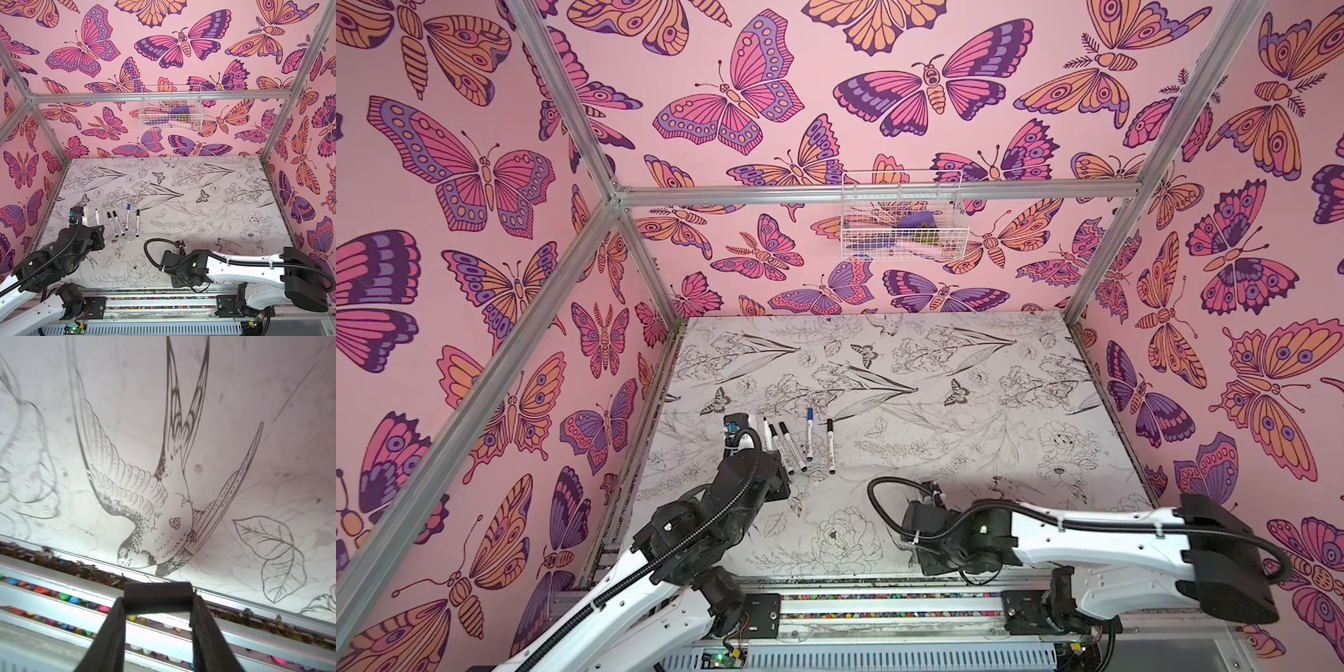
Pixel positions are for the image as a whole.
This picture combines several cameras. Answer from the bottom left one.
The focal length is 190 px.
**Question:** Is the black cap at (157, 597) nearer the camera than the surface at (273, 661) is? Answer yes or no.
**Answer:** Yes.

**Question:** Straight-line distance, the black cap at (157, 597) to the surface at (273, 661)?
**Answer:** Roughly 13.4 cm in a straight line.

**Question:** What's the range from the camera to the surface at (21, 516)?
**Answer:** The camera is 14.0 cm from the surface at (21, 516).

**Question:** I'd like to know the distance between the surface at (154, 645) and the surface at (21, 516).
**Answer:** 14.5 cm or so.

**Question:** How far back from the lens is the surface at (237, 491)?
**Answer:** Close to 12.2 cm.

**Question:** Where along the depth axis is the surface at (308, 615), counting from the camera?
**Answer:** It's 14.1 cm away.

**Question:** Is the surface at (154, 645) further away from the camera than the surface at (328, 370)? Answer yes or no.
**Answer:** Yes.

